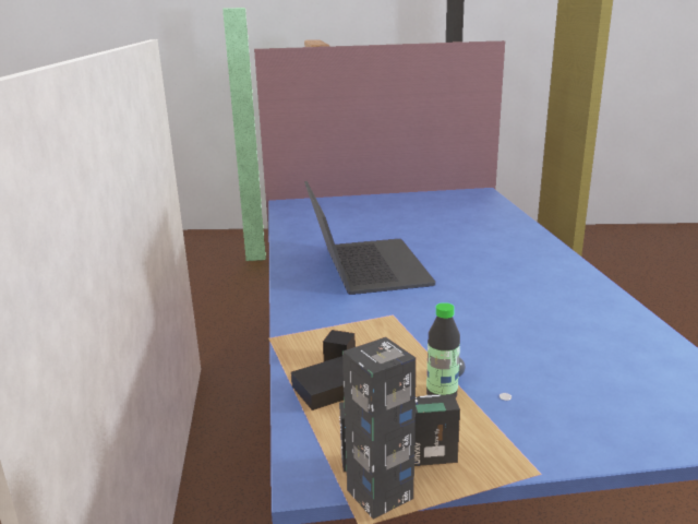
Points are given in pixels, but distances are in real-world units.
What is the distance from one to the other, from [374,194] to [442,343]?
50.63 inches

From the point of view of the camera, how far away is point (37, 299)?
2.925 ft

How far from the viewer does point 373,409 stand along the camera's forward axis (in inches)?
29.74

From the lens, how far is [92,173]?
119.4 centimetres

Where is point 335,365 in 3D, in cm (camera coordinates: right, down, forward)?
(-2.4, 18.4, 111.6)

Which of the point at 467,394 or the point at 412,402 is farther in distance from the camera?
the point at 467,394

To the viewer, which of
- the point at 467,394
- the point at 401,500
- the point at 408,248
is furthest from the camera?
the point at 408,248

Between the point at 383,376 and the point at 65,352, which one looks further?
the point at 65,352

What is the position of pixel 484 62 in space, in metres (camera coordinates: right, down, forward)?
(0.462, -0.678, 2.125)

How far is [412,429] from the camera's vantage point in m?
0.805

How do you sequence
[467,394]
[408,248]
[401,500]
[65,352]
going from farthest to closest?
[408,248] → [467,394] → [65,352] → [401,500]

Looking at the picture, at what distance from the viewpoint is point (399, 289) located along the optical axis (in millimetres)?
1485

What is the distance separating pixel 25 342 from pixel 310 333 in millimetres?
577

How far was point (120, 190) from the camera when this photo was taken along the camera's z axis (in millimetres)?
1399

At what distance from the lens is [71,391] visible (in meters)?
1.002

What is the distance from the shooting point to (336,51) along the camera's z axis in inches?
80.86

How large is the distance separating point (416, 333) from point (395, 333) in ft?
0.140

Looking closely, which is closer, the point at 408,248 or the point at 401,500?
the point at 401,500

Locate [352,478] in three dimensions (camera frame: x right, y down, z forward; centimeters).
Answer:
(0.5, 29.3, 84.4)

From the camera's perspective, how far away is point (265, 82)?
6.766ft

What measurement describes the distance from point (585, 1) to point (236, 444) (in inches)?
75.40

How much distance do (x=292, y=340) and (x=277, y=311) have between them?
140 millimetres

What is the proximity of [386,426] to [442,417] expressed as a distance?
0.137m
